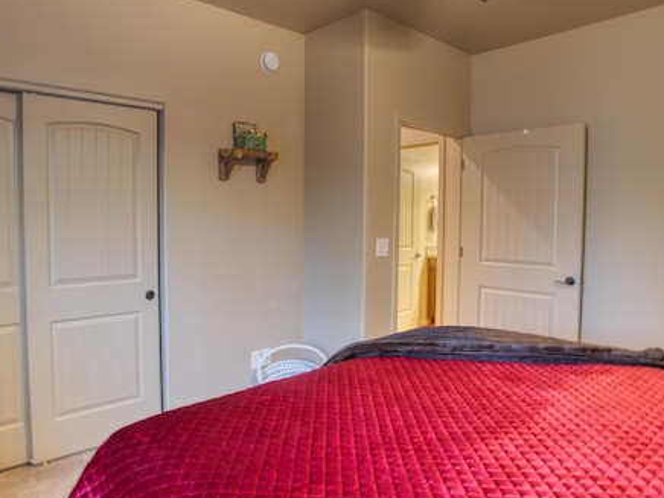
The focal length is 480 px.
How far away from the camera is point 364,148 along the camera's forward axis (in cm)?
303

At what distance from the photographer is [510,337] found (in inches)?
77.1

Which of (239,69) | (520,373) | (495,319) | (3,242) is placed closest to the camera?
(520,373)

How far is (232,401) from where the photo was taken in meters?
1.35

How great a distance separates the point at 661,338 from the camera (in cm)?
315

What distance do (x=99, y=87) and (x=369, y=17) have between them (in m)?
1.65

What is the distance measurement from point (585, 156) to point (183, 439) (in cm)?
314

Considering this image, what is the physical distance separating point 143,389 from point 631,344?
9.85ft

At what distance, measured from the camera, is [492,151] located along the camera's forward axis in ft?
12.1

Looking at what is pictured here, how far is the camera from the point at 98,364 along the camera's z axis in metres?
2.55

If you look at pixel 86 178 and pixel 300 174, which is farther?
pixel 300 174

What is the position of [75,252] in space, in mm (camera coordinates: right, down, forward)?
(-1355, 16, 2421)

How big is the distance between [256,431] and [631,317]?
2.92 meters

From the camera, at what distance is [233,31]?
2.95 meters

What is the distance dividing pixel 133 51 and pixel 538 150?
268 centimetres

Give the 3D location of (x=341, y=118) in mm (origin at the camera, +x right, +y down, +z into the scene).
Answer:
(52, -842, 3131)

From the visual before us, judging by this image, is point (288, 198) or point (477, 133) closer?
point (288, 198)

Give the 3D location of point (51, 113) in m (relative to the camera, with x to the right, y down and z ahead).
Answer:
(-1.42, -0.68, 2.29)

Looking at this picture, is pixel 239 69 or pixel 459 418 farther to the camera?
pixel 239 69

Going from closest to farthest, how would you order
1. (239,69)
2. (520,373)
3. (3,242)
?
(520,373) < (3,242) < (239,69)

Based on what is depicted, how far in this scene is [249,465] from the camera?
3.30ft

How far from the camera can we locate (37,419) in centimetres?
233

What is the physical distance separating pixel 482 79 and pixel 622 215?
1.40 metres
